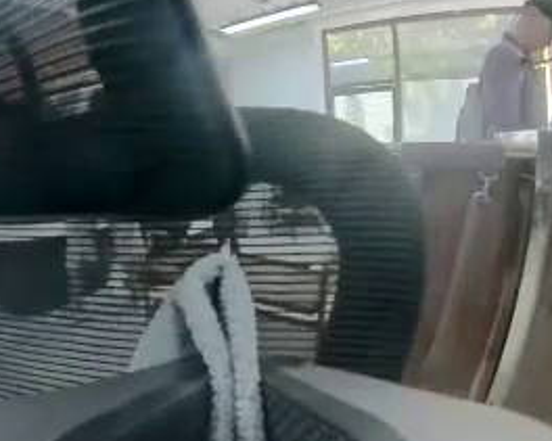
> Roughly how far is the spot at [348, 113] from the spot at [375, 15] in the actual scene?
112cm
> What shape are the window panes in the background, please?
Rectangular
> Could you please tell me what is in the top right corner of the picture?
A person
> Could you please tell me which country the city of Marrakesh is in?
Marrakesh is in Morocco.
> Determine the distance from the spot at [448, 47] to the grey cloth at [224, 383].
378cm
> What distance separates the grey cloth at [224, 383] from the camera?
9cm
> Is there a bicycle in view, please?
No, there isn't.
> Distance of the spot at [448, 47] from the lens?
284cm
